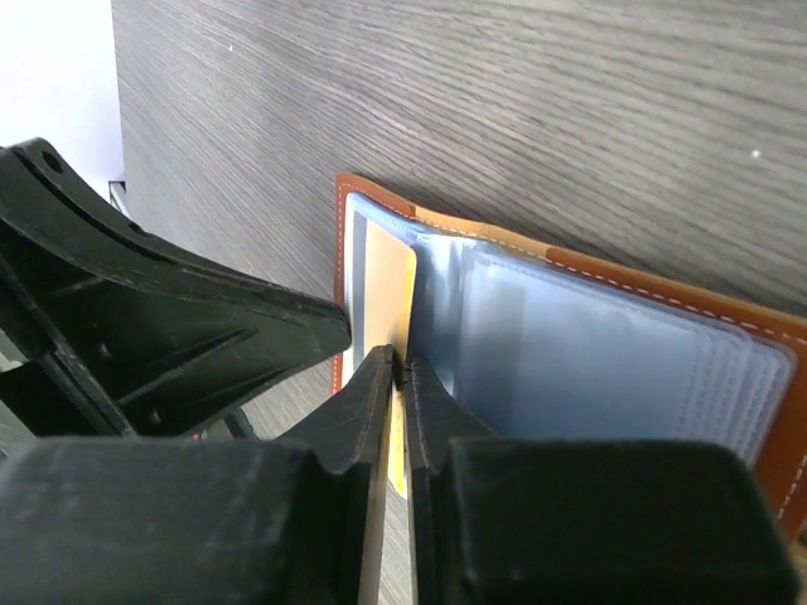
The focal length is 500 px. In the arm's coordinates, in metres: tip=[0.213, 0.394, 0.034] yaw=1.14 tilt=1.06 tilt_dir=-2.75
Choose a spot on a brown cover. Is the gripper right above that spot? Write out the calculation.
Brown cover: pixel (783, 459)
Going straight down, the gripper lands at: (396, 361)
Error right in the image: about 0.094 m
Error up in the image: about 0.007 m (as if seen from straight overhead; perspective puts the point's pixel below the landing spot)
Image right, in the arm's axes = (cos(yaw), sin(yaw)) = (cos(1.14), sin(1.14)) = (0.418, 0.909)
Image up, in the arm's axes = (-sin(yaw), cos(yaw)) = (-0.909, 0.418)
Move = error right * image right + error up * image up = 0.094 * (0.418, 0.909) + 0.007 * (-0.909, 0.418) = (0.033, 0.088) m
Goal = tip + move = (0.213, 0.394) + (0.033, 0.088) = (0.246, 0.482) m
Distance to move = sqrt(0.033^2 + 0.088^2) = 0.094 m
Lined up (within 0.02 m)? 0.094 >= 0.02, so no
